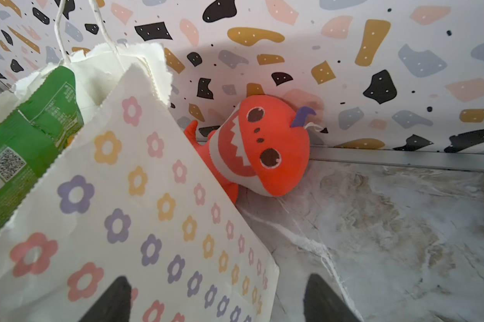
In a vertically flipped version of this photo, is the green packet at (x=13, y=159) on the left or right?
left
If the red-orange plush at (x=262, y=148) started tipping sideways toward the green packet at (x=13, y=159), which side of the red-orange plush at (x=262, y=148), left or right as the camera sees it, would need a brace?
left
For which would a laser rangefinder at the camera measure a shorter light flight time: the red-orange plush at (x=262, y=148) or the green packet at (x=13, y=159)?
the green packet
